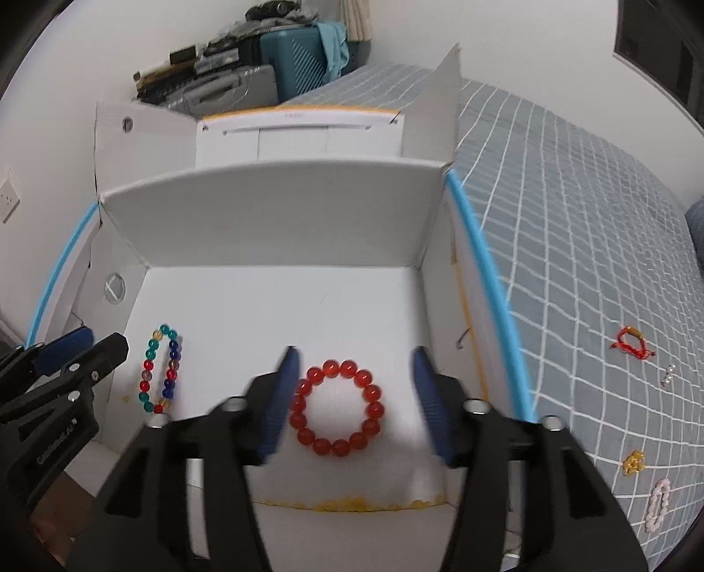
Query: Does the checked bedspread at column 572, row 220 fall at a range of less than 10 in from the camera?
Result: nope
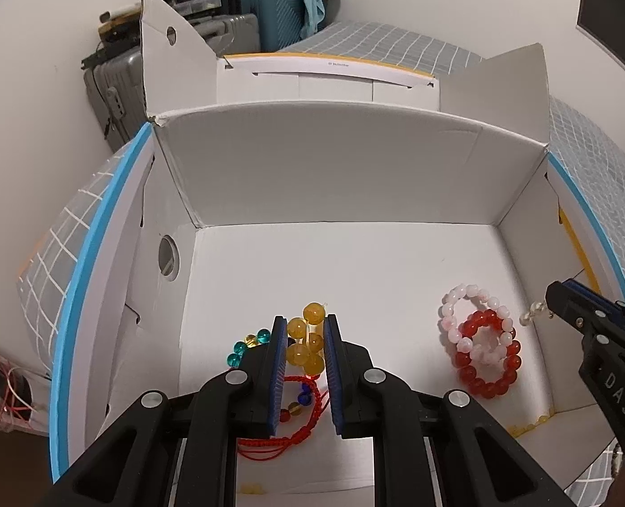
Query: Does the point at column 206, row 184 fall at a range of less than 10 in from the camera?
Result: yep
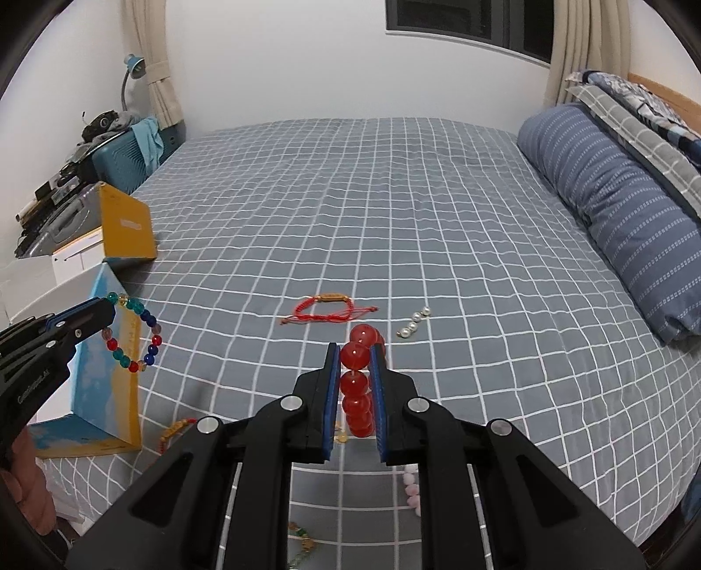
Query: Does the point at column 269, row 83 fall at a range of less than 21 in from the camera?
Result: nope
